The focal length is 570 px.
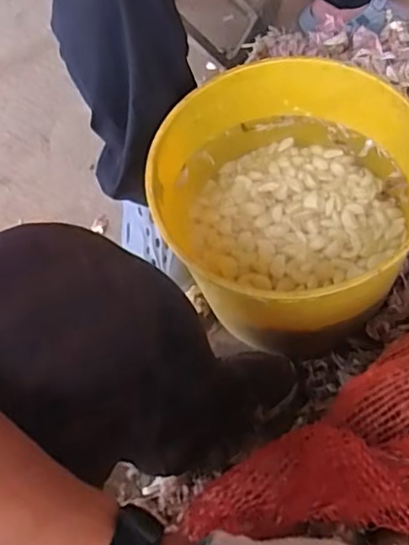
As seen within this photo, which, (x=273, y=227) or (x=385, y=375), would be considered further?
(x=273, y=227)

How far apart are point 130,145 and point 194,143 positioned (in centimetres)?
8.2

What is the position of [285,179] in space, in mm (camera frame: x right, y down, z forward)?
(111, -127, 761)

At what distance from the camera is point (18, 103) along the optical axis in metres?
1.116

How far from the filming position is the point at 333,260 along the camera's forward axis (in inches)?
27.16

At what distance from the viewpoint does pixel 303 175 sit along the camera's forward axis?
75.9 cm

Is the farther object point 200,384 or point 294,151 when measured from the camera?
point 294,151

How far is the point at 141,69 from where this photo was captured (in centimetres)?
66.2

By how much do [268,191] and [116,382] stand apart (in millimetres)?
395

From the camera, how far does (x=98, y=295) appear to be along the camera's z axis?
37.3 centimetres

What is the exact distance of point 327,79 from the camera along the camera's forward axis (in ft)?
2.263

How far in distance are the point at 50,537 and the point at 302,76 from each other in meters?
0.593

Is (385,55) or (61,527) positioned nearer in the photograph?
(61,527)

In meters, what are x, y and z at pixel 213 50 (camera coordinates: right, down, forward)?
(0.015, -0.412, 1.016)

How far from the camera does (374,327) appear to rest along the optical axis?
737 mm

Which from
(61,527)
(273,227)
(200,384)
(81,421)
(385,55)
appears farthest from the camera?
(385,55)

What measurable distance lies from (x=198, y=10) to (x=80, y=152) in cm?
39.6

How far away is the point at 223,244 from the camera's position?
72.8cm

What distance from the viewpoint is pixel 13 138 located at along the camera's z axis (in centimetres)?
108.0

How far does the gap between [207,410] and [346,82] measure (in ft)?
1.472

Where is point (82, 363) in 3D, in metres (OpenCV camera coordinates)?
(-0.074, 0.055, 0.374)

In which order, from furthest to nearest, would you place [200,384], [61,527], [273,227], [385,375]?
[273,227], [200,384], [385,375], [61,527]

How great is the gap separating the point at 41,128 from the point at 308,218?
1.979 feet
